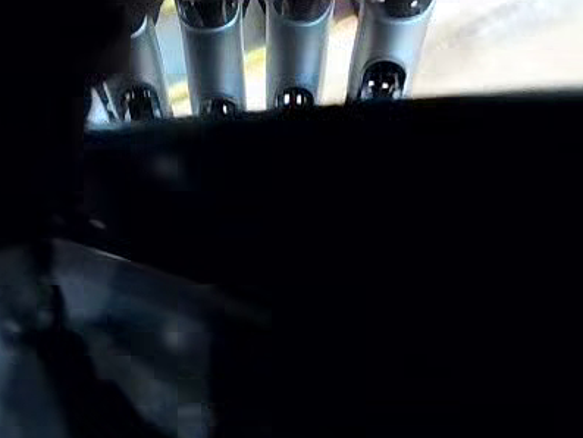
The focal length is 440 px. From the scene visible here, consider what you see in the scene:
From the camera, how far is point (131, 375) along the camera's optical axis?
0.095 m

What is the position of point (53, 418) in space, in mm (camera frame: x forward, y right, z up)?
(95, -51, -43)

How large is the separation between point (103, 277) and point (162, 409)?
1.21 inches

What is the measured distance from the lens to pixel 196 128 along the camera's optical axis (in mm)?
85

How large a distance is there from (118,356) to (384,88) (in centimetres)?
8.5

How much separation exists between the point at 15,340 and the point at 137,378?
2.7cm

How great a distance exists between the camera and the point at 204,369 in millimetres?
90

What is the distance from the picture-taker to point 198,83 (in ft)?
0.376

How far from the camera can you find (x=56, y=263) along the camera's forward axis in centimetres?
9.5

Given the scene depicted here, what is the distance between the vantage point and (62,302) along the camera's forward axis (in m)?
0.099

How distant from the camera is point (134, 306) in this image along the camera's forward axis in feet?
0.315

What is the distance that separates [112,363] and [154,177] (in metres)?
0.042

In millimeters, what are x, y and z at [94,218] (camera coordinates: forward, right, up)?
(97, -45, 0)

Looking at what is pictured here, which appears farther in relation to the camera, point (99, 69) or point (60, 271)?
point (60, 271)

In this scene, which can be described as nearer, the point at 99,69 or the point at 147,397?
the point at 99,69

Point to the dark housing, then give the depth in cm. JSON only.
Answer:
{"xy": [463, 256], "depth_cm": 8.8}

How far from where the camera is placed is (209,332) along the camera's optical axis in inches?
3.59
